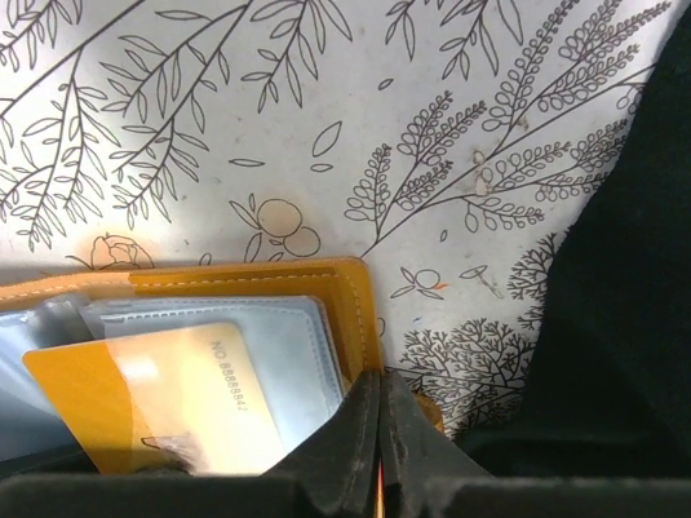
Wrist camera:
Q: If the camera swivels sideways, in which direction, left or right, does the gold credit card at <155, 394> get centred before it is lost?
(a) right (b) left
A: (b) left
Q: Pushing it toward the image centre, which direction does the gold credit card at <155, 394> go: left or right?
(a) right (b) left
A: (a) right
